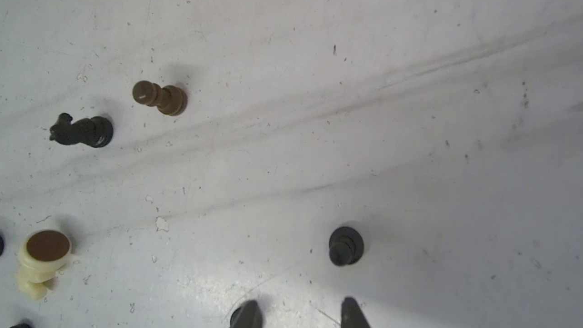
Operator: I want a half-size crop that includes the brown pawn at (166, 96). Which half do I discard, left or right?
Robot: right
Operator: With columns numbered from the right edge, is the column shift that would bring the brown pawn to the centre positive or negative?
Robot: negative
